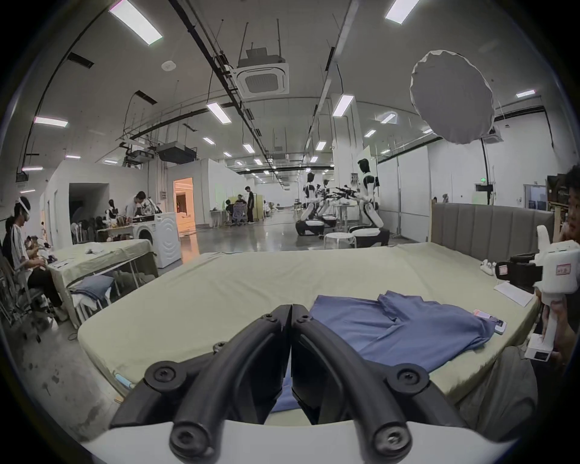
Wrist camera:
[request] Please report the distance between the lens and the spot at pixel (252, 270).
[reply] 0.91 m
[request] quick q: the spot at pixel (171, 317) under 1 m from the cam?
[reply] yes
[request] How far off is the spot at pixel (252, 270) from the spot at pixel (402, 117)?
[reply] 9.41 m
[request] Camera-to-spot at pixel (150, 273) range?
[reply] 1.56 m
